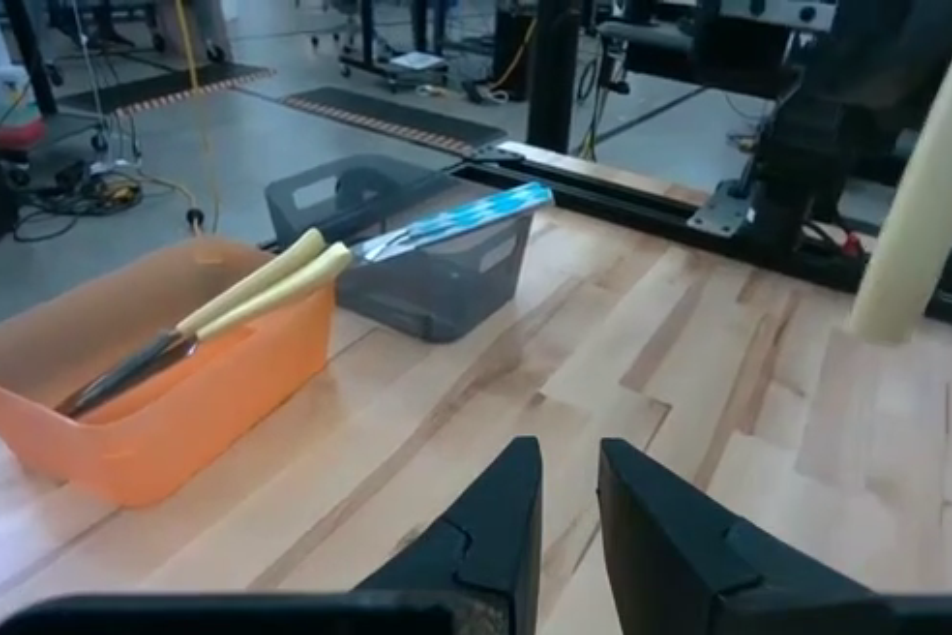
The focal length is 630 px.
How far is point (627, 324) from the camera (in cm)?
53.8
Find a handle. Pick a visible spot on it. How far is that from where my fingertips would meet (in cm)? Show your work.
Where the fingertips would meet: pixel (572, 464), depth ≈ 11.0 cm
Handle: pixel (300, 283), depth ≈ 40.7 cm
Forward = object depth − fingertip depth = 40.7 − 11.0 = 29.7 cm
Right of the fingertips ≈ -14.9 cm
Down from the fingertips ≈ -6.5 cm
Distance = √(forward² + right² + down²) = √(29.7² + (-14.9)² + (-6.5)²) = 33.9 cm
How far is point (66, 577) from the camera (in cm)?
29.8
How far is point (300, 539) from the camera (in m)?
0.328
